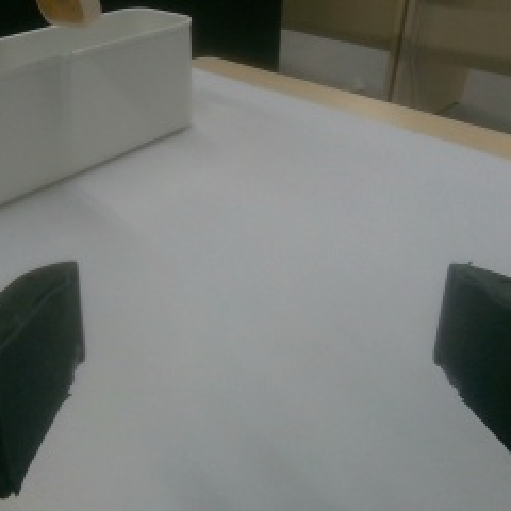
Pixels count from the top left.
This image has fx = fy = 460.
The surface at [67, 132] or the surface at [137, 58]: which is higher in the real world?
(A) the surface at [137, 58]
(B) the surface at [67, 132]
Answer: A
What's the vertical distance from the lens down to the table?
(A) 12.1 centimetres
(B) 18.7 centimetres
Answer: B
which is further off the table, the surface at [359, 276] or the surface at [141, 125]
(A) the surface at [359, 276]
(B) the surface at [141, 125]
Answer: B
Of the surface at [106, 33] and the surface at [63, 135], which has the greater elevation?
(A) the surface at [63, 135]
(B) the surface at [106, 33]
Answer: B
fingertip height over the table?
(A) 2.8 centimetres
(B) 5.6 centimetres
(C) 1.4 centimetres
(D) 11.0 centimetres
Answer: D
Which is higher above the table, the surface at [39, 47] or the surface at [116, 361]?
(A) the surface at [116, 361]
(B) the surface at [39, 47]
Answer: B
